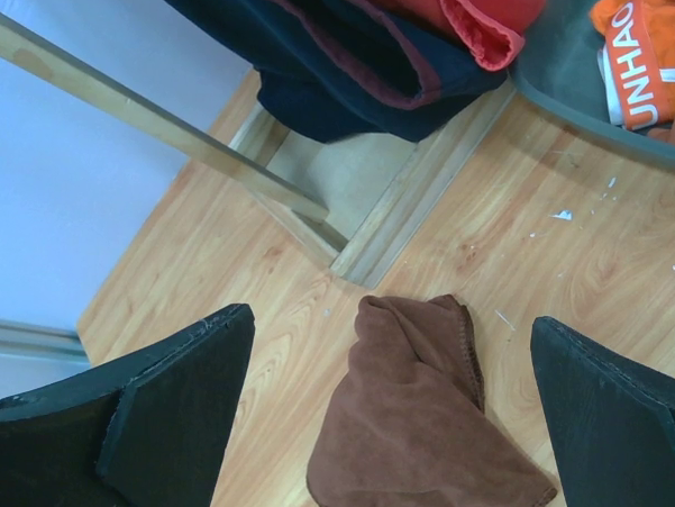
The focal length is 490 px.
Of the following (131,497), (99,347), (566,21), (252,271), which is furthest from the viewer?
(99,347)

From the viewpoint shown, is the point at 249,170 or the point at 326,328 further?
the point at 326,328

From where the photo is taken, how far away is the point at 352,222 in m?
0.484

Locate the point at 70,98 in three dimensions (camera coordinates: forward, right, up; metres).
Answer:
(0.585, -0.300, 0.175)

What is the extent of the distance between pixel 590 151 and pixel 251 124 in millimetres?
352

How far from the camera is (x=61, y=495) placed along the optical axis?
0.070 m

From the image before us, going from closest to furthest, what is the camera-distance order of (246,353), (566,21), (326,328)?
(246,353), (566,21), (326,328)

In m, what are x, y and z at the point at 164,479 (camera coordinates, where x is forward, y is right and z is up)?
(0.098, -0.034, -0.044)

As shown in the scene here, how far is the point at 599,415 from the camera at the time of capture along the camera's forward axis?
0.093m

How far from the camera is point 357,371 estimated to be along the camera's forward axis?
1.196ft

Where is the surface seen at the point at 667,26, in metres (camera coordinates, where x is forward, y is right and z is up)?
(0.315, 0.231, 0.160)

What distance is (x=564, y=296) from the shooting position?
1.130 ft

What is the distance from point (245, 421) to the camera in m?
0.495

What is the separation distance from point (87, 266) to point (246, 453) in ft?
1.245

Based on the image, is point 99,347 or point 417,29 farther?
point 99,347

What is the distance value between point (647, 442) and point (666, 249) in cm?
29.9

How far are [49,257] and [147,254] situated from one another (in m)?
0.117

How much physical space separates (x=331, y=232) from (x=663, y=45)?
315 mm

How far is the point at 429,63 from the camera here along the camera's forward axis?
256 mm

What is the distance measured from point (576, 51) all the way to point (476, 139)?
10.7 cm

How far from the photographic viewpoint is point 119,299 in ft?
2.273

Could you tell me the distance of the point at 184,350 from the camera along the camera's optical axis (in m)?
0.108

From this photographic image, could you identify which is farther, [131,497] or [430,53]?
[430,53]
